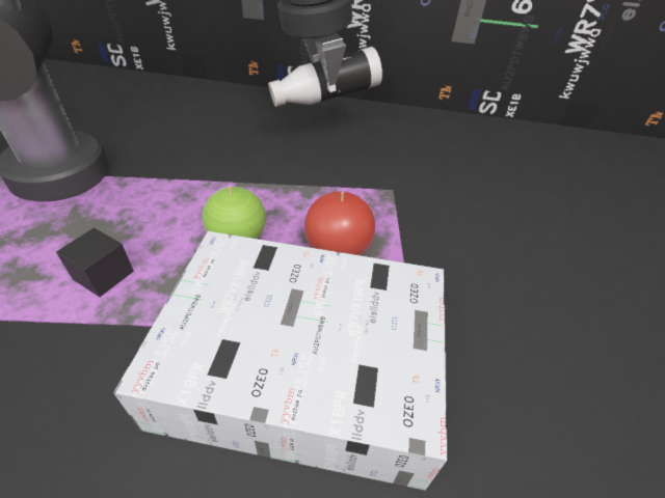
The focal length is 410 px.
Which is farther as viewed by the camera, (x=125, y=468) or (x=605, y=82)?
(x=605, y=82)

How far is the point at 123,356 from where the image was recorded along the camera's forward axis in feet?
1.180

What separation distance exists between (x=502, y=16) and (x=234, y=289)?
58.4 centimetres

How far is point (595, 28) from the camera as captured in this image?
61.0 centimetres

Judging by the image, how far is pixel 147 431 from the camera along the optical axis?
31.3 centimetres

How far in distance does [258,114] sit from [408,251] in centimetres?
36.8

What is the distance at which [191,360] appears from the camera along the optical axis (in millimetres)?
288

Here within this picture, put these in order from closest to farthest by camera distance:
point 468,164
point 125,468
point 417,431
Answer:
point 417,431, point 125,468, point 468,164

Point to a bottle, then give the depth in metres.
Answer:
[315,81], 0.519 metres

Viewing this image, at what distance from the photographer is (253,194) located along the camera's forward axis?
0.439 meters

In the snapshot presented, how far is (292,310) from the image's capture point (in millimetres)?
323

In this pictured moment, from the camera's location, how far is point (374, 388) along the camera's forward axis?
28.1cm

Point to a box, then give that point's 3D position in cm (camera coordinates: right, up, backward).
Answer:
(299, 360), at (-2.3, -7.9, -29.3)

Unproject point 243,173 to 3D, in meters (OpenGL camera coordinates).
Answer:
(-0.120, 0.102, -0.558)

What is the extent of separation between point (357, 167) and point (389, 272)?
0.264m

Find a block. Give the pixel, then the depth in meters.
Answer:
[96,261], 0.379 meters

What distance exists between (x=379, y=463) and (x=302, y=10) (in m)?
0.440

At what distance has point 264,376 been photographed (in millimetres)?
283

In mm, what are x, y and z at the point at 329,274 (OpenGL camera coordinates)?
(-2, -22, -351)

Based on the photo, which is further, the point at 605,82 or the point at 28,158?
the point at 605,82
